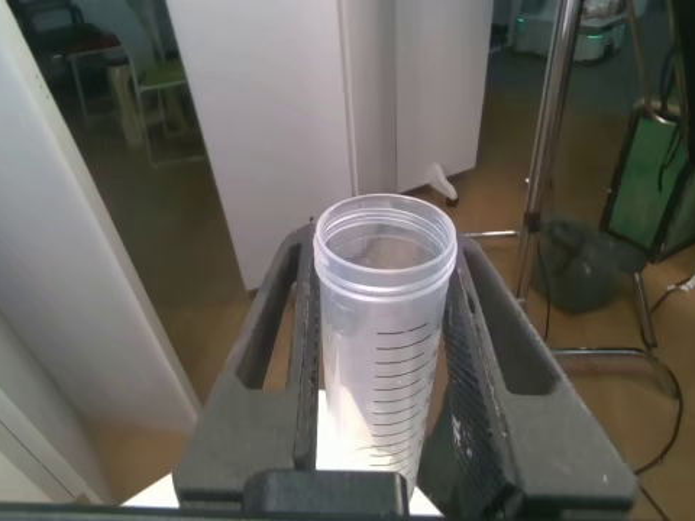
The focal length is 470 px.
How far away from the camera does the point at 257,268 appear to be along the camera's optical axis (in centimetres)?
148.2

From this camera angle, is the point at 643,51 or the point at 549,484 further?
the point at 643,51

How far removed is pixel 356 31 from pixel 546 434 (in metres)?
1.31

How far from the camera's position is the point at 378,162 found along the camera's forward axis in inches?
63.62

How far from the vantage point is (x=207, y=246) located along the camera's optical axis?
181.4cm

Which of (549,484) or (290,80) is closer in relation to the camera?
(549,484)

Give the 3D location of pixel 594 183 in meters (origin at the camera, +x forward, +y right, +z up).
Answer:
(1.977, 1.034, 0.324)

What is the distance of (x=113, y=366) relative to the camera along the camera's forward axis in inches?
41.46

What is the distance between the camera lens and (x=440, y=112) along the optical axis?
5.881 feet

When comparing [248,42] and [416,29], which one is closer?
[248,42]

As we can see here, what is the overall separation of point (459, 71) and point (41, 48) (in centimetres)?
252.5

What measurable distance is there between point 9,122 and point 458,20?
140.0 centimetres

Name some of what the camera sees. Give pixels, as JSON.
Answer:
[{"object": "clear graduated tube", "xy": [378, 333]}]

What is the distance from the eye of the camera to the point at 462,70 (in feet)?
5.65

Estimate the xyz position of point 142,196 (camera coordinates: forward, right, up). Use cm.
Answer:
(212.4, -93.4, 29.4)

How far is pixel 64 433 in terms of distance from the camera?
0.96 meters

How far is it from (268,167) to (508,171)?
48.48 inches

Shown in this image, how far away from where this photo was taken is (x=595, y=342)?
1.31 meters
